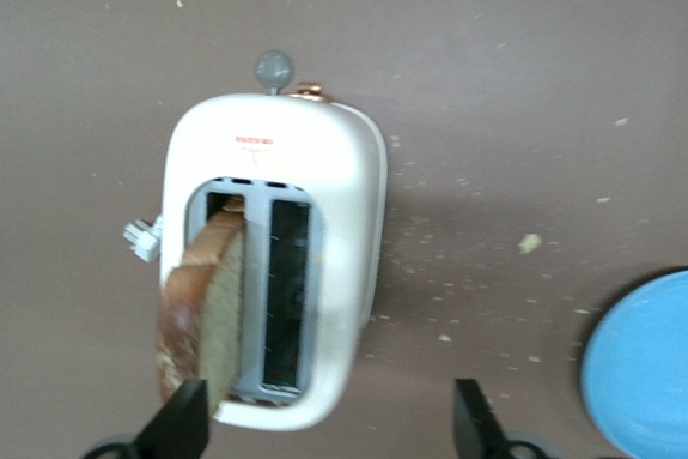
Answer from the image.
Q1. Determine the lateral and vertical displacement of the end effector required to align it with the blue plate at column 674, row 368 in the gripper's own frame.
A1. right by 12.0 inches, down by 4.1 inches

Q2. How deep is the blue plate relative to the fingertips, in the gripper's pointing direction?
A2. around 10.3 inches

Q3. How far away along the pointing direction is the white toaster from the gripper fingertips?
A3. around 4.6 inches

